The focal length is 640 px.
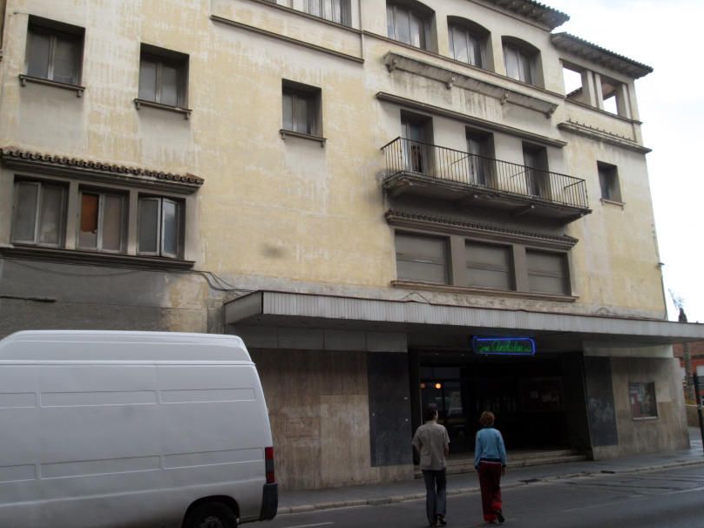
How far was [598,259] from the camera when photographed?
23.1 meters

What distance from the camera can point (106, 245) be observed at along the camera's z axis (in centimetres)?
1410

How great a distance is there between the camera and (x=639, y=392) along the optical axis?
23.4 meters

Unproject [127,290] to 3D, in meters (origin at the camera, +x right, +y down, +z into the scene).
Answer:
(-4.92, 0.58, 13.88)

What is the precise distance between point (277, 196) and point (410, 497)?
792 cm

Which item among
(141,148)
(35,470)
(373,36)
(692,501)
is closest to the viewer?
(35,470)

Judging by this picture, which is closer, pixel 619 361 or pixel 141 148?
pixel 141 148

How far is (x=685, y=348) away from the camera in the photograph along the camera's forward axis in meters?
32.8

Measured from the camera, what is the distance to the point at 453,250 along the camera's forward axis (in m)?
19.3

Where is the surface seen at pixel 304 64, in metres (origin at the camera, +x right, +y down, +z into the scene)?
(-1.34, -5.59, 17.97)

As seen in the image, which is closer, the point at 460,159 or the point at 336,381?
the point at 336,381

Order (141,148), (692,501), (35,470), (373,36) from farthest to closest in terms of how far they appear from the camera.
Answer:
(373,36), (141,148), (692,501), (35,470)

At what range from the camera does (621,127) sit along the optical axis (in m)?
25.9

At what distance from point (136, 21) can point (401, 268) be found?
374 inches

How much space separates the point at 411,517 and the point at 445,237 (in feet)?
32.2

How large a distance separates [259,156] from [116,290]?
5114mm

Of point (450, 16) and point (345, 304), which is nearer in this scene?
point (345, 304)

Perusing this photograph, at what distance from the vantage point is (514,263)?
2063 centimetres

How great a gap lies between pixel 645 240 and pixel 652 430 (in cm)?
711

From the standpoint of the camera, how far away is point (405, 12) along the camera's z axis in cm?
2117

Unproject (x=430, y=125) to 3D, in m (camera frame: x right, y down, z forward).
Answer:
(2.45, -4.33, 20.12)

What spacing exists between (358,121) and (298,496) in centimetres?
1028

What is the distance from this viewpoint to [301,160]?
1717cm
